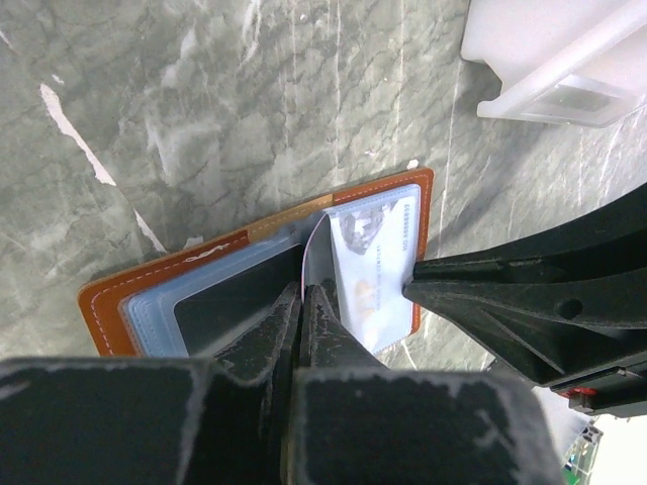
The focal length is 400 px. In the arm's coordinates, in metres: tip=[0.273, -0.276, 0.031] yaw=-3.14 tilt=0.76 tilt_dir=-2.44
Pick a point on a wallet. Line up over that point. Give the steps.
Wallet: pixel (354, 241)
Spot straight below the gripper: (304, 279)
Error right in the image ≈ 0.029 m
Error up in the image ≈ 0.008 m
Image right, in the arm's axes = (cos(yaw), sin(yaw)) = (cos(-3.14), sin(-3.14)) = (-1.000, -0.002)
Image up, in the arm's axes = (-sin(yaw), cos(yaw)) = (0.002, -1.000)
Move = error right × image right + error up × image up = 0.029 × (-1.000, -0.002) + 0.008 × (0.002, -1.000) = (-0.029, -0.008) m
New position = tip + move = (0.273, -0.276) + (-0.029, -0.008) = (0.244, -0.284) m
Distance to move = √((-0.029)² + (-0.008)²) = 0.030 m
Already lined up (within 0.02 m)? 0.030 ≥ 0.02, so no
